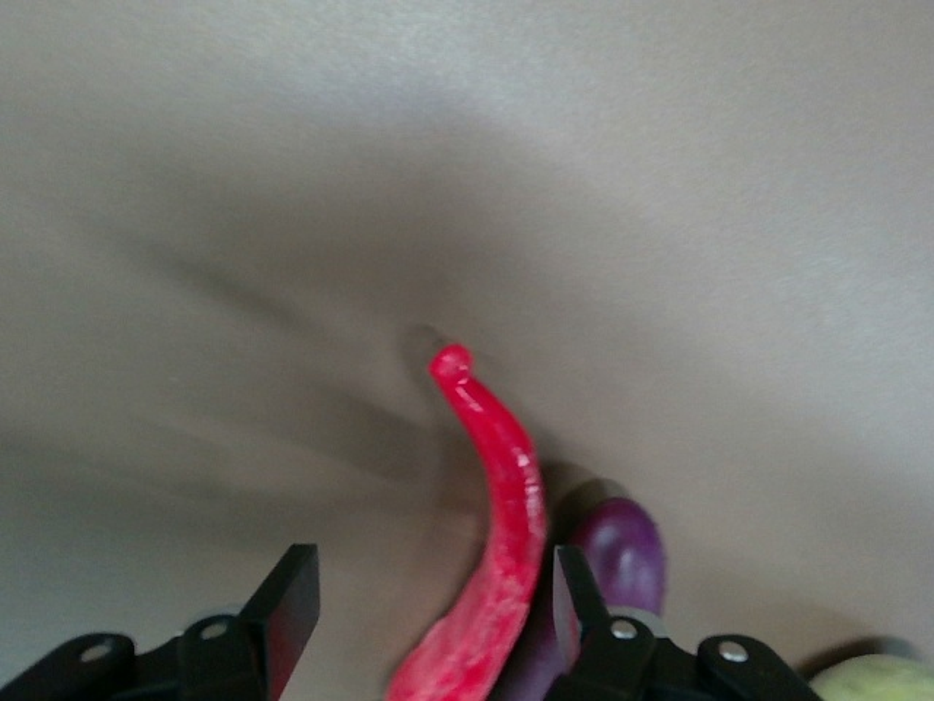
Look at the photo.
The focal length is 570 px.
Query: How far ahead of your fingertips is the purple eggplant, counting only the way the gripper faces? [meters] Digits only.
Result: 0.018
Query: Along the gripper's forward direction, how far do the fingertips have left to the red chili? [meters] Digits only.
Result: 0.023
Query: I need to center on the purple eggplant. Shift left or right?
Result: right
Query: Is the robot's tool lined up with the red chili, allowing 0.03 m of error?
Result: No
Query: Along the hand's up/down axis, how far is the purple eggplant from the gripper's pointing line? [meters] Digits only. Count up as positive.
Result: 0.003
